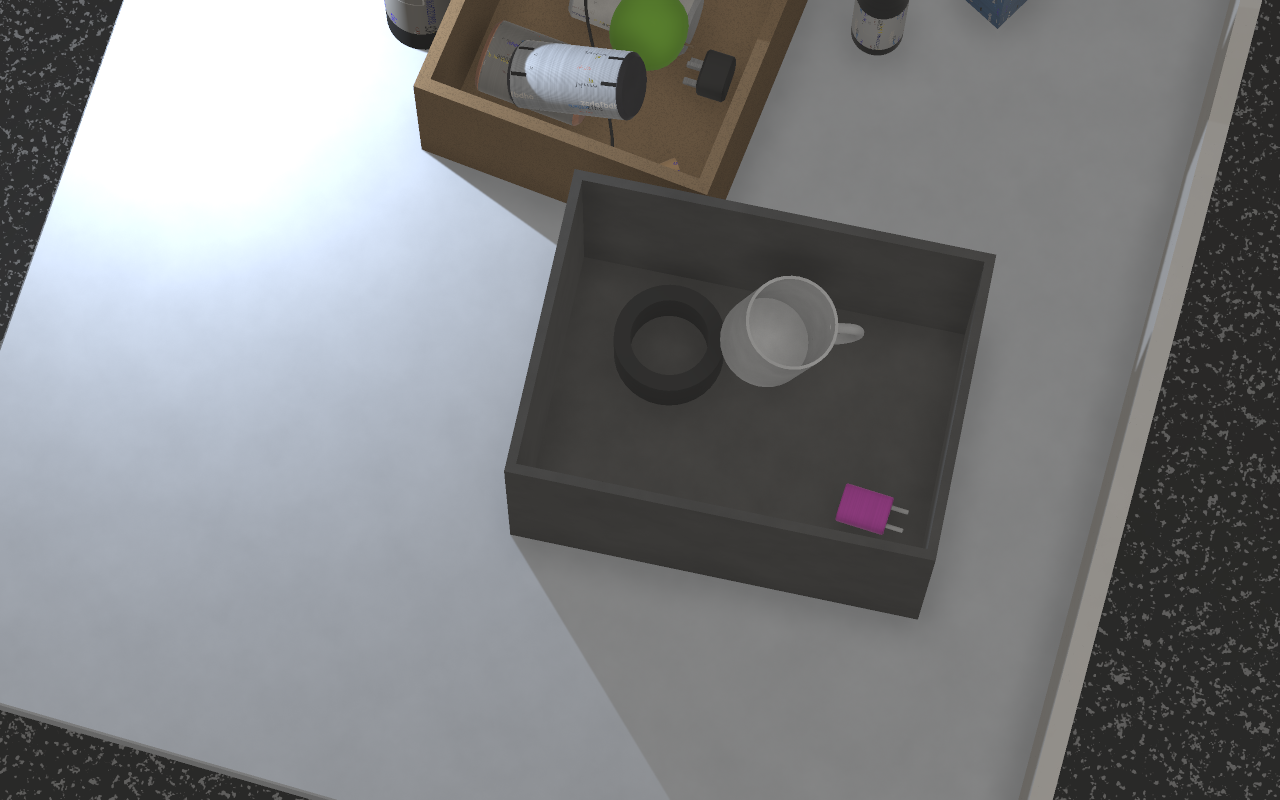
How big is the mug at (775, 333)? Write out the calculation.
True size ≈ 12.0 cm
Endpoints: (726, 362), (831, 300)
Apparent size = √((831 − 726)² + (362 − 300)²) = 122 px
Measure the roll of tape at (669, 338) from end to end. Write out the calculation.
True size ≈ 11.6 cm
Endpoints: (669, 285), (669, 404)
Apparent size = 404 − 285 = 119 px
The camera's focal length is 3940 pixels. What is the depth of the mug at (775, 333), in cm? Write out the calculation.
Depth = focal length × true size / apparent size = 3940 × 12.0 / 122 = 387.5 cm
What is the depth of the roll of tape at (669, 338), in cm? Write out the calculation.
Depth = focal length × true size / apparent size = 3940 × 11.6 / 119 = 384.1 cm
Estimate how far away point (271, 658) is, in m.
3.755
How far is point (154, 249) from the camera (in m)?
3.876
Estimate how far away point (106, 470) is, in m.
3.809
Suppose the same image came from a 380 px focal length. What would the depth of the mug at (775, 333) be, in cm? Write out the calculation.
Depth = focal length × true size / apparent size = 380 × 12.0 / 122 = 37.4 cm
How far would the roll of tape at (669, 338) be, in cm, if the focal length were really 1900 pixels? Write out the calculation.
Depth = focal length × true size / apparent size = 1900 × 11.6 / 119 = 185.2 cm
